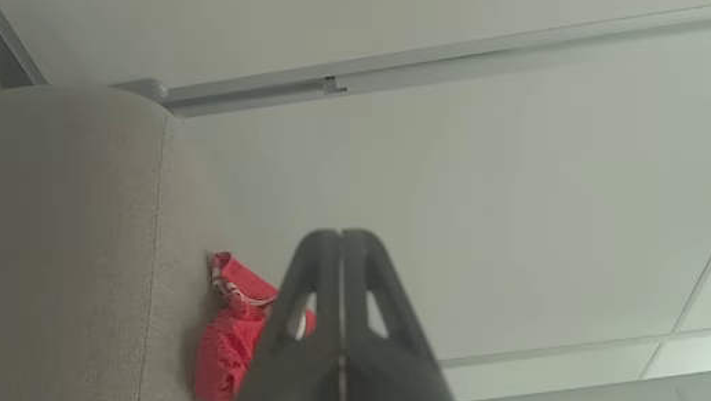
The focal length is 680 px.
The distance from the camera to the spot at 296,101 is 101 cm.
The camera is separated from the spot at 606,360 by 159 cm.
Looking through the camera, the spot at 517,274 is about 139 cm away.
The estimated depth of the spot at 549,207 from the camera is 123 cm.
